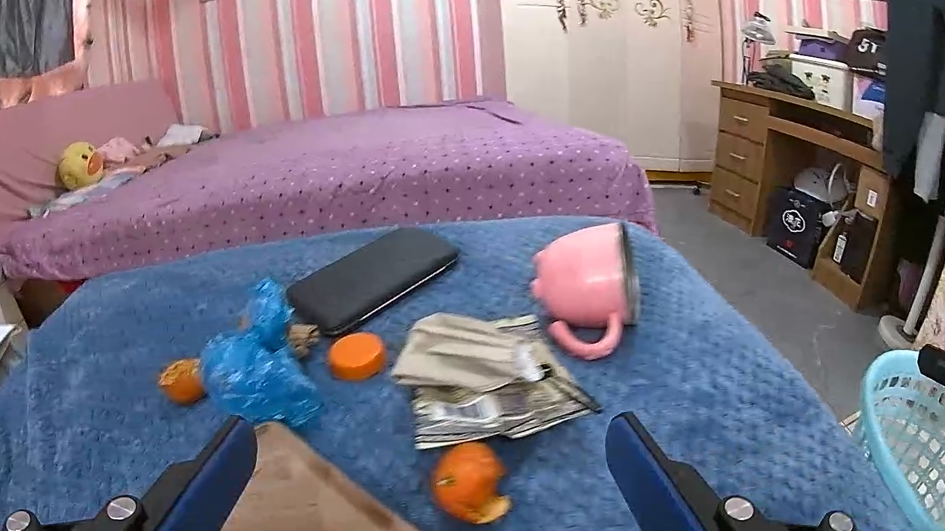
Suppose a lens blur is added that grows stronger with distance from the camera. Which of the orange peel or the pink mug would be less blurred?
1. the pink mug
2. the orange peel
Answer: 2. the orange peel
If the image were flipped only top to bottom, which side of the black phone would the pink mug be on, right or left?
1. right
2. left
Answer: 1. right
Which way does the pink mug slide in the picture if it's pulled toward the orange cap at (x=356, y=356), left or right?
1. right
2. left
Answer: 2. left
Sliding the blue plastic bag at (x=258, y=365) straight sideways out of the frame, which way is the shorter trip, right or left?
1. left
2. right
Answer: 1. left
Suppose you list the objects from nearest to farthest relative to the camera. Is the pink mug listed earlier than the orange peel?
1. no
2. yes
Answer: 1. no
